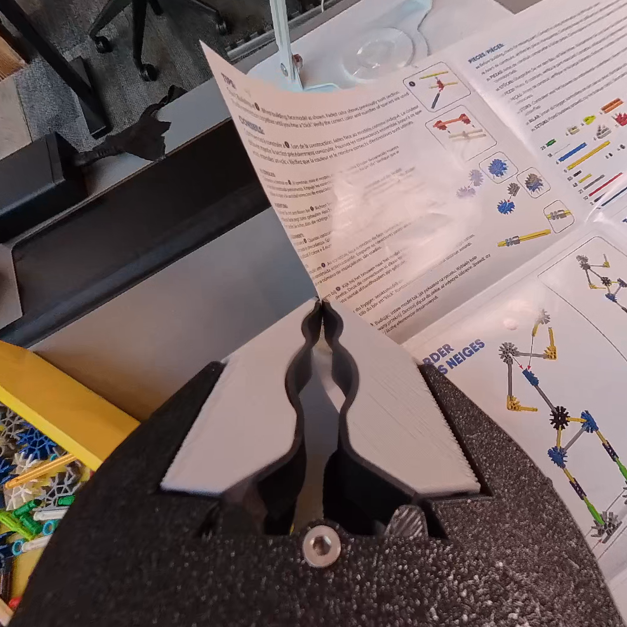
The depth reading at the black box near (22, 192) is thirty-two centimetres.
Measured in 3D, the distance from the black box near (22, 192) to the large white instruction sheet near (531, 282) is forty-two centimetres.
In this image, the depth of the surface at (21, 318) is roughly thirty centimetres.
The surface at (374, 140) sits twenty-one centimetres from the camera.
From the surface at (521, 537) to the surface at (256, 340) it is eight centimetres.
